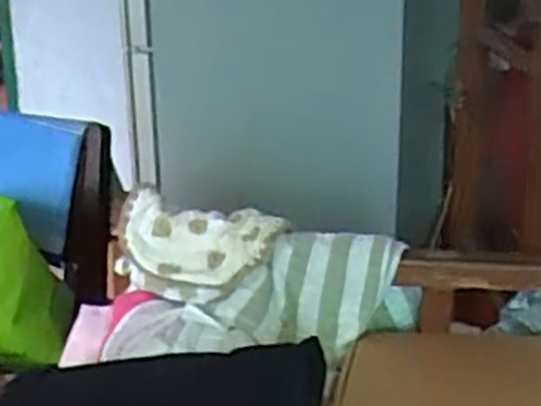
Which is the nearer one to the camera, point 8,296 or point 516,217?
point 8,296

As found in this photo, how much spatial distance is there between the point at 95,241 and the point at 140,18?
46.56 inches

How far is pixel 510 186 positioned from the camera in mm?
1420

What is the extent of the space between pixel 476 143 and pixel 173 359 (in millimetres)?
860

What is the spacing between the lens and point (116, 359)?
2.801 ft

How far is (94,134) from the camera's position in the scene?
104.6cm

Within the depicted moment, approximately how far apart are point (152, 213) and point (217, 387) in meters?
0.230

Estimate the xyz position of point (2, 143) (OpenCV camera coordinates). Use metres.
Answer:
(-0.349, -0.077, 1.106)

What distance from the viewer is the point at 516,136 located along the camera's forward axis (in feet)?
4.313

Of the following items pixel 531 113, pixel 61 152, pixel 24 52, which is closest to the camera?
pixel 61 152

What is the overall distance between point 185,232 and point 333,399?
23.5 centimetres

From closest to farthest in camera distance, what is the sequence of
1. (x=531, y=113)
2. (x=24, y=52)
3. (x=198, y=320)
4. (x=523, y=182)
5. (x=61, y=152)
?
(x=198, y=320) < (x=61, y=152) < (x=531, y=113) < (x=523, y=182) < (x=24, y=52)

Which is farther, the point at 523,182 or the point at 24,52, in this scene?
the point at 24,52

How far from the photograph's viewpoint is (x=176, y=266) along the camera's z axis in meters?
0.890

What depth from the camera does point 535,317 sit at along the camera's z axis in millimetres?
895

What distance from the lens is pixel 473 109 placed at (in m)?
1.398

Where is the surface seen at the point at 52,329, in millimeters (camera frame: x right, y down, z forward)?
(-269, 156, 1053)

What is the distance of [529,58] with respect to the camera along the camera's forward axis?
110.8 centimetres

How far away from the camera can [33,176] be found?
110.9cm

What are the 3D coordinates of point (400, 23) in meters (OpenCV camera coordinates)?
(0.268, -0.371, 1.719)

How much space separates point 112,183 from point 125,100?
1.230 m

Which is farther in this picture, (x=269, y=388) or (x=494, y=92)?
(x=494, y=92)

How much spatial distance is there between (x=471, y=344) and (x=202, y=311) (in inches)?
11.68
